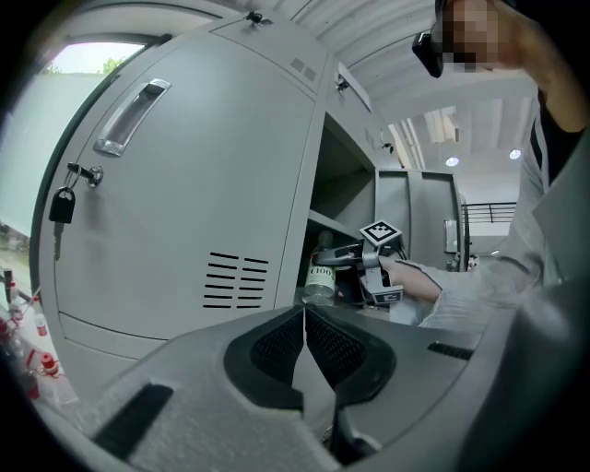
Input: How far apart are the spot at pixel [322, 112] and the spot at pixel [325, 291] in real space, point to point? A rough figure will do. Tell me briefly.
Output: The distance from the spot at pixel [322, 112] to the spot at pixel [325, 291] is 37 centimetres.
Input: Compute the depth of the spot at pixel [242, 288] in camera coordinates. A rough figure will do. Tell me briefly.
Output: Seen from the camera, the spot at pixel [242, 288] lies at a depth of 14 centimetres.
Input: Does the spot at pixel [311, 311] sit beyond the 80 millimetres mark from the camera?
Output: Yes
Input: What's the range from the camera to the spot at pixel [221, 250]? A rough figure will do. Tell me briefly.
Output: From where the picture was taken, the spot at pixel [221, 250] is about 13 centimetres away.
